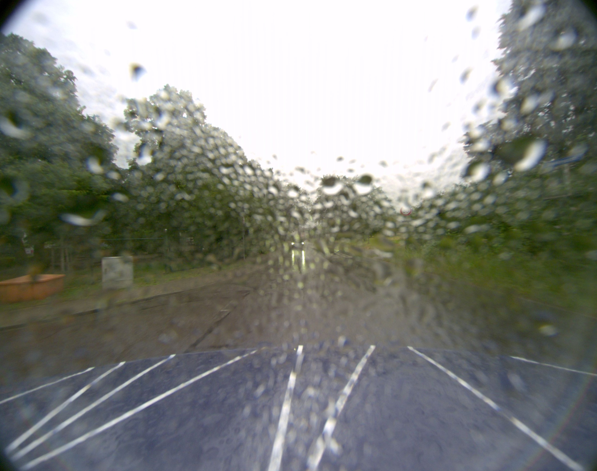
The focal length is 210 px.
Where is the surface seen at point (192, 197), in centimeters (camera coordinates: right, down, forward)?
(-676, -239, 1381)

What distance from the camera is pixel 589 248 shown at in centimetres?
438

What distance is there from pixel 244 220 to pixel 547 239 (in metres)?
11.6

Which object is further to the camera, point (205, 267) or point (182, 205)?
point (182, 205)

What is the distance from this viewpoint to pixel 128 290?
7673 millimetres

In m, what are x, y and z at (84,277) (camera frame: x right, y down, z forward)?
(-10.06, 1.96, 10.16)

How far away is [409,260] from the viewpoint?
9.97 meters

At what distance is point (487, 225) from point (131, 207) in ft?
66.3

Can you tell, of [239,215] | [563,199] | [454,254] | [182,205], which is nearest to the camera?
[563,199]

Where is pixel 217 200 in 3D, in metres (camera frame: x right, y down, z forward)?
(-4.97, -2.14, 13.23)

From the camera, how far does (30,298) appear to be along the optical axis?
688 cm

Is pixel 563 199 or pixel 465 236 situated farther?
pixel 465 236

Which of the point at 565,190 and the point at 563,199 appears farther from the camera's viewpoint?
the point at 563,199

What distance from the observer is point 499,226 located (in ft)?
25.7

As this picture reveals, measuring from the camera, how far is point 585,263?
443cm

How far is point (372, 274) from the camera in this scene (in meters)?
8.46

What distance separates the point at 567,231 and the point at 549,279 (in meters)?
1.14

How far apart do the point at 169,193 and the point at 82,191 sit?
5929mm

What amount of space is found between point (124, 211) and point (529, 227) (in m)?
20.5

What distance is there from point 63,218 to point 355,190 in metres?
37.0

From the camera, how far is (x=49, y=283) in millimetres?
7149

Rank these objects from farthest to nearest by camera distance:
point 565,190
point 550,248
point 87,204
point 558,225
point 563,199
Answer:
point 87,204
point 558,225
point 550,248
point 563,199
point 565,190

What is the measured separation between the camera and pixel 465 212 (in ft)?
28.4
